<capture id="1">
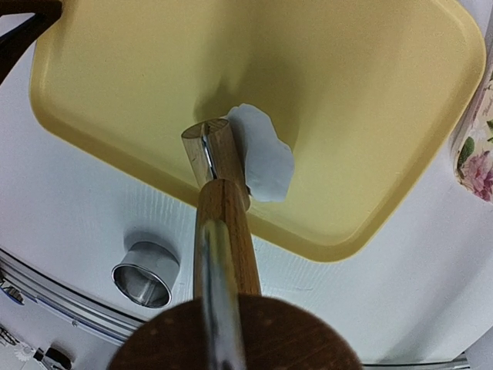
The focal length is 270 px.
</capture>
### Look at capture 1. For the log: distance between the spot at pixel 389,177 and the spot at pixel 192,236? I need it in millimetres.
roughly 168 mm

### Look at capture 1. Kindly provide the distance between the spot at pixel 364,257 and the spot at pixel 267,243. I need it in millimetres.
roughly 89 mm

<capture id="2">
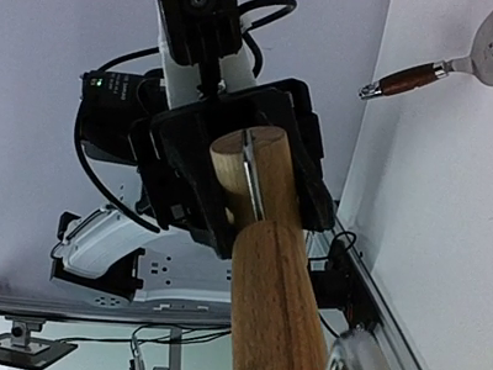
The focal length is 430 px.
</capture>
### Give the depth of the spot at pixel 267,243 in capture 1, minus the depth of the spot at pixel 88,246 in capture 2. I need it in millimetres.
-219 mm

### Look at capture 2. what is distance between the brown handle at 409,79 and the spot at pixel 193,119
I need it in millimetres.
roughly 354 mm

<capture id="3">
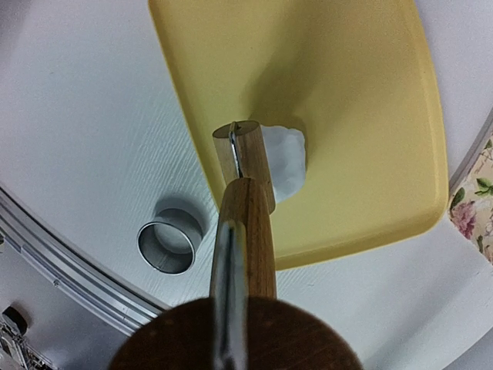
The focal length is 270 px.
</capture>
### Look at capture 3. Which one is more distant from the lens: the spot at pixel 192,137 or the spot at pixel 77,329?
the spot at pixel 77,329

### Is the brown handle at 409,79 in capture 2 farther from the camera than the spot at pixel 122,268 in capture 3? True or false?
true

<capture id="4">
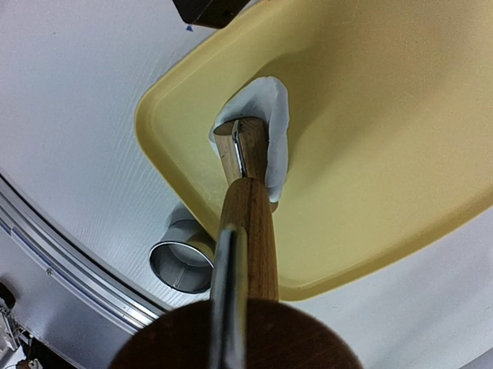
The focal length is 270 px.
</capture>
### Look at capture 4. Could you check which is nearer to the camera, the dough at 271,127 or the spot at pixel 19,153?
the dough at 271,127

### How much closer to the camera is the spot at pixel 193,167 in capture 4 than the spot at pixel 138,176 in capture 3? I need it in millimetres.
67 mm

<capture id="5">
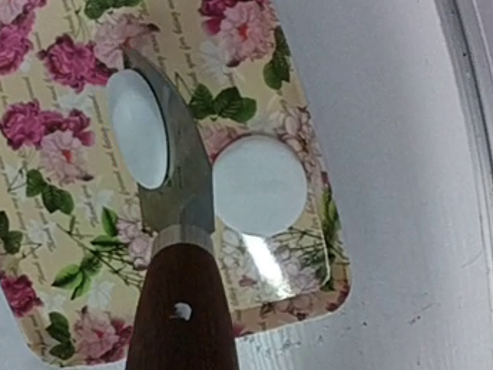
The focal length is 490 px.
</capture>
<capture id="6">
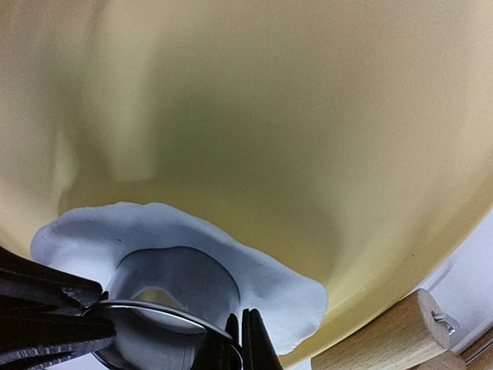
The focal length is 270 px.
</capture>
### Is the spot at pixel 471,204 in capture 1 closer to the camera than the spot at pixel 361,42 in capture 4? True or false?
false

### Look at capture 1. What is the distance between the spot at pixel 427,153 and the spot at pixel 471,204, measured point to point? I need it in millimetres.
roughly 80 mm

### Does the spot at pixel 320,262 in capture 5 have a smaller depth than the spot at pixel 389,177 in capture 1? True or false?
false

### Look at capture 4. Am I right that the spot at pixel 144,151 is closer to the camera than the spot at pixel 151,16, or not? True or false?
false

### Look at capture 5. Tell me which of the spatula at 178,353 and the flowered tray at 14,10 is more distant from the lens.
the flowered tray

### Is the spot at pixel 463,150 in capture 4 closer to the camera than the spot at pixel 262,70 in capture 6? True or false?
false

